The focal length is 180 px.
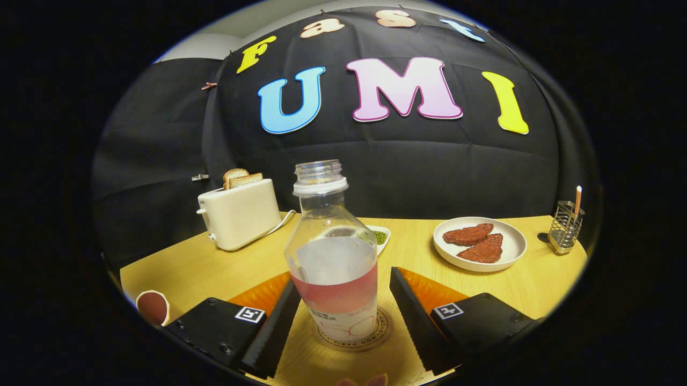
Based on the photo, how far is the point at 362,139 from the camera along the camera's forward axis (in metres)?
0.51

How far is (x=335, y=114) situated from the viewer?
508 mm

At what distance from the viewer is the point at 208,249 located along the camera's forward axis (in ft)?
1.18

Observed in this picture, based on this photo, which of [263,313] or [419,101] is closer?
[263,313]

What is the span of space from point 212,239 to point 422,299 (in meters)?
0.46

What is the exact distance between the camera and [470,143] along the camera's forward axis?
401 mm

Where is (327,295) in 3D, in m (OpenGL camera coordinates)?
(-0.012, -0.065, -0.089)

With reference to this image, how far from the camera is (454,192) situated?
1.499 ft

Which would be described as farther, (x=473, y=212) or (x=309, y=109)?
(x=309, y=109)

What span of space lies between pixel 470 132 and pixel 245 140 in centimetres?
89.9

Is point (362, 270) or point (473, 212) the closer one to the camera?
point (362, 270)

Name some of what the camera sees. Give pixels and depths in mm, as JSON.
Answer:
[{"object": "bottle", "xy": [333, 251], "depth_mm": 89}, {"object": "coaster", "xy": [382, 327], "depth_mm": 129}, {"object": "small dish", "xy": [381, 235], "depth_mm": 372}]

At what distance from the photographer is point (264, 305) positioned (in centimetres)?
7.9

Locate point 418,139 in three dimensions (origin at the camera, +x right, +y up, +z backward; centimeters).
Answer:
(20.2, 20.2, -45.2)

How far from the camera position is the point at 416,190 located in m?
0.49

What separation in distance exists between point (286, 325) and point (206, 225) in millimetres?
421

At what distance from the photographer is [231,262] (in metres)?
0.31

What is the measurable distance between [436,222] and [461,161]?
223mm
